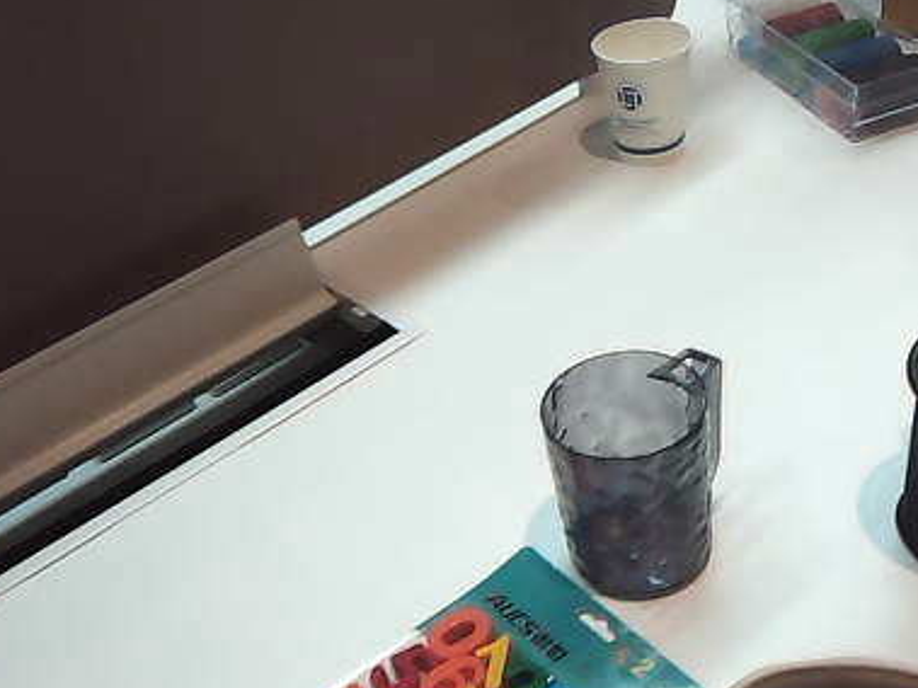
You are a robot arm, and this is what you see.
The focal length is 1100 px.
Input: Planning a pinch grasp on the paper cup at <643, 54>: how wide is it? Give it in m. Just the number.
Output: 0.061
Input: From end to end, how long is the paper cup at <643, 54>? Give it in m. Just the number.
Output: 0.098
